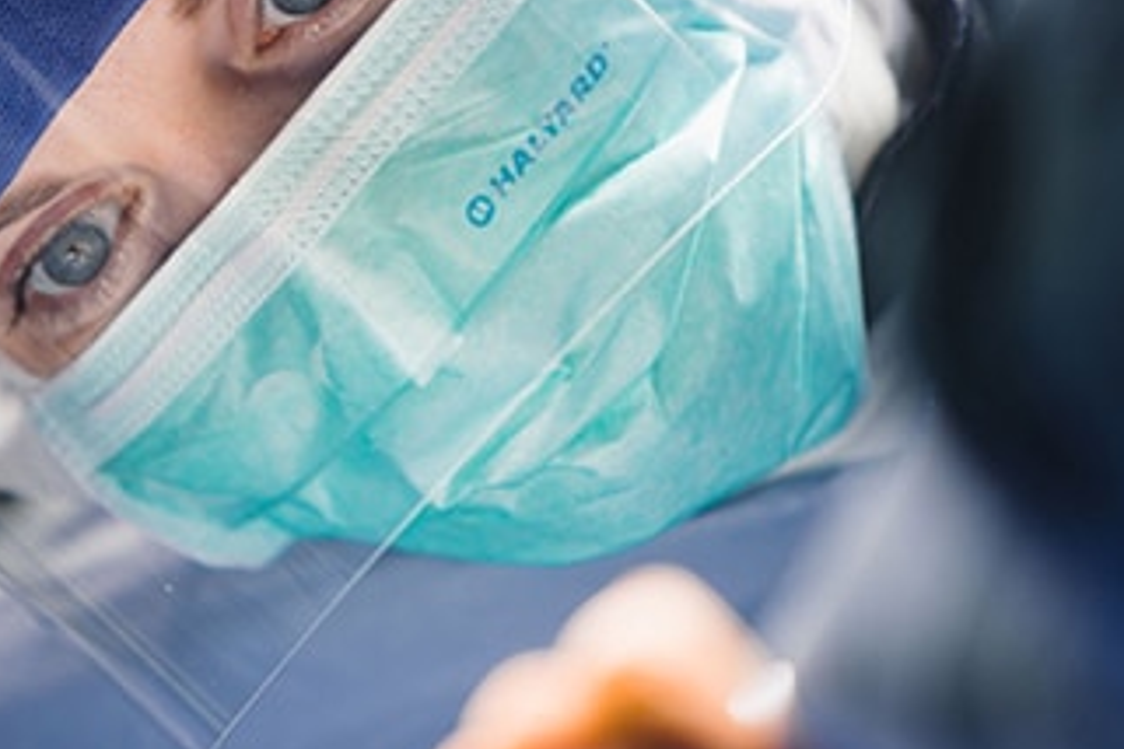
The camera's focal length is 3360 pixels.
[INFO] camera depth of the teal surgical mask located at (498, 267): 22.2 in
